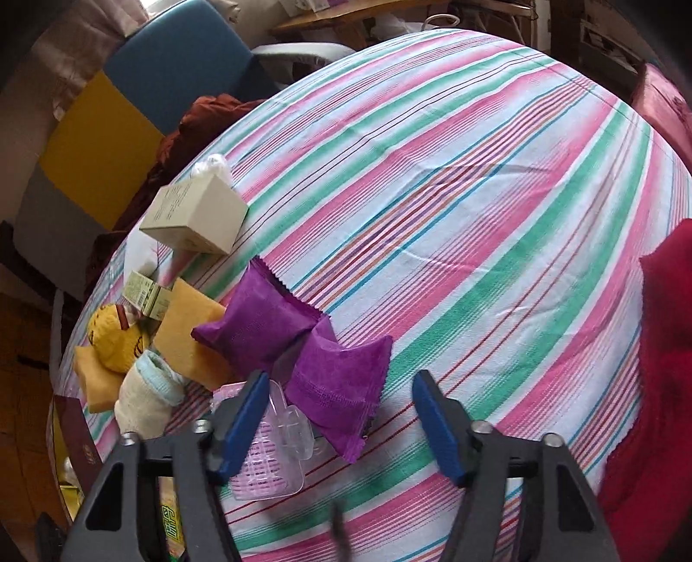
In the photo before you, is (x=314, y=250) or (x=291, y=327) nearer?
(x=291, y=327)

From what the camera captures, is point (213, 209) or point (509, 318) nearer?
point (509, 318)

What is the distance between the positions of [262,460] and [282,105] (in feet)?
1.233

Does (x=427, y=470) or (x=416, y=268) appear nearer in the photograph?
(x=427, y=470)

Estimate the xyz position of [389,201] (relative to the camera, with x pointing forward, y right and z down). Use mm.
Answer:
(172, 34, -69)

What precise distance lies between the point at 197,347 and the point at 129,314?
4.94 inches

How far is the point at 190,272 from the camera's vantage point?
0.223 meters

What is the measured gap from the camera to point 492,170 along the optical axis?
153 mm

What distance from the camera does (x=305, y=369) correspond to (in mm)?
119

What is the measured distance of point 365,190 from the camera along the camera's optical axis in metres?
0.183

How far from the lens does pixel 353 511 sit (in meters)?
0.113

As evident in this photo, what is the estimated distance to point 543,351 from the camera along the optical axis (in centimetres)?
10.8

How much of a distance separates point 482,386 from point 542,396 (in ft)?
0.118

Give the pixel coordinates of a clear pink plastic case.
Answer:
(268, 466)

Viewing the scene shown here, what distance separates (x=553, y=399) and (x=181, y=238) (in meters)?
0.289

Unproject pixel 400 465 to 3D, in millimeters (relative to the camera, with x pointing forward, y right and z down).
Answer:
(116, 31, 85)

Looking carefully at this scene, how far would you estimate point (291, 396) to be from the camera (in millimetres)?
120

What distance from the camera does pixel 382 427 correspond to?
126 millimetres
